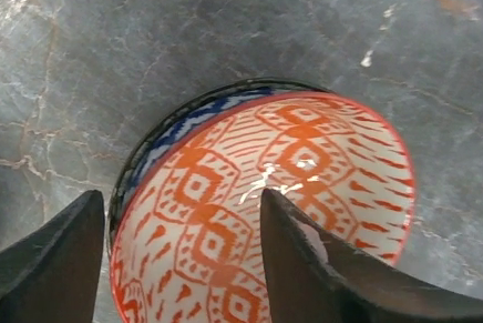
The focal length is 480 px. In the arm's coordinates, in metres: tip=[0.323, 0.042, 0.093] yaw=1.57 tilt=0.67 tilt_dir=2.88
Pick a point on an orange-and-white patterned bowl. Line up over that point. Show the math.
Orange-and-white patterned bowl: pixel (305, 143)
Going straight down, the gripper lands at: (159, 163)
Offset right in the image ≈ 0.063 m
Offset up in the image ≈ 0.005 m
Image right, in the arm's axes = (cos(yaw), sin(yaw)) = (cos(1.57), sin(1.57)) = (0.001, 1.000)
Image up, in the arm's axes = (-sin(yaw), cos(yaw)) = (-1.000, 0.001)
Move = offset right × image right + offset up × image up = 0.063 × (0.001, 1.000) + 0.005 × (-1.000, 0.001) = (-0.005, 0.063) m
Target = tip + move = (0.323, 0.042) + (-0.005, 0.063) = (0.318, 0.105) m
Length of the move = √((-0.005)² + 0.063²) = 0.063 m
Lined up before moving (within 0.02 m)? 0.063 ≥ 0.02, so no
